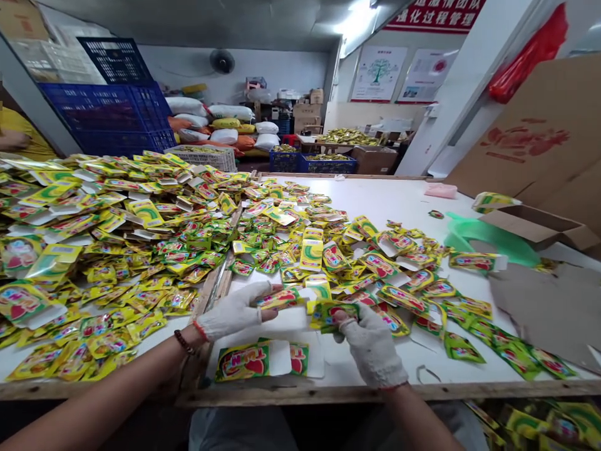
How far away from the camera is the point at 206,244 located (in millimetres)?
508

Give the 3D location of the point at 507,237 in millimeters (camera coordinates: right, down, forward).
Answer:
(684, 55, 699)

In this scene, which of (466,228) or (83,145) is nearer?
(466,228)

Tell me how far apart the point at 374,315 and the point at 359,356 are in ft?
0.235

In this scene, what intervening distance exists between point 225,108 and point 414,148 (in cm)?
344.2

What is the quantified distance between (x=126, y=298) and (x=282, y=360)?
0.373m

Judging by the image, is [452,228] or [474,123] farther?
[474,123]

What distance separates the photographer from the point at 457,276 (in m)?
0.582

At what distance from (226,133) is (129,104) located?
1940 millimetres

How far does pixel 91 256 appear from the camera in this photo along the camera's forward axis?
45.4cm

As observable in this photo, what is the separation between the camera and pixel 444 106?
48.57 inches

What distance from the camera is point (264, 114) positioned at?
4.382 meters

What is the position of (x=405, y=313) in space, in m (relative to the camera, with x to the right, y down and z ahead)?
(0.223, 0.248, 0.436)

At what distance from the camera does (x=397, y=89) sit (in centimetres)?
368.1

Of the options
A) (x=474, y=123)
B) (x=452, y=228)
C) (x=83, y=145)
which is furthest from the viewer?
(x=83, y=145)

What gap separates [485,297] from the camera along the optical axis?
1.732 ft

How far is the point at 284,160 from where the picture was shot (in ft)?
9.989

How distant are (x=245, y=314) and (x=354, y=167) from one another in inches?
113.84

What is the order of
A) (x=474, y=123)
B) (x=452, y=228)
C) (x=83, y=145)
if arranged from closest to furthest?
1. (x=452, y=228)
2. (x=474, y=123)
3. (x=83, y=145)

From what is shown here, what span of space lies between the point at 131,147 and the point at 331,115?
4028mm

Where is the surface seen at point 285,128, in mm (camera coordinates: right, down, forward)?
(-339, -2801, 4268)

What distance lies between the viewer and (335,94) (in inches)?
147.79
